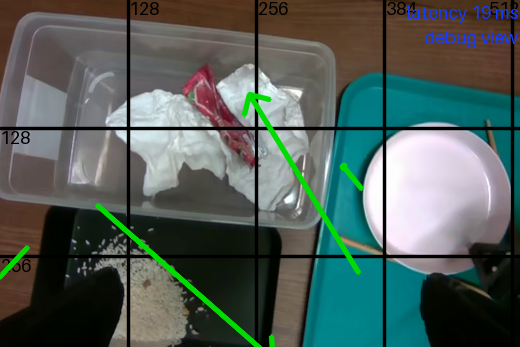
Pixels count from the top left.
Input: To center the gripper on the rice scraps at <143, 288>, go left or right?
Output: left
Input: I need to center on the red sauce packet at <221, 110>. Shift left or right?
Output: left
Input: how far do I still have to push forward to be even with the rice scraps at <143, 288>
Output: 212 mm
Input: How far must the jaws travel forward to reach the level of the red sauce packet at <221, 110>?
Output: 288 mm
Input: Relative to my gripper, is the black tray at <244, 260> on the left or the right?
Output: left
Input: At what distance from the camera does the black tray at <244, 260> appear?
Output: 392 mm
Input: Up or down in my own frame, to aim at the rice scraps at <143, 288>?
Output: down
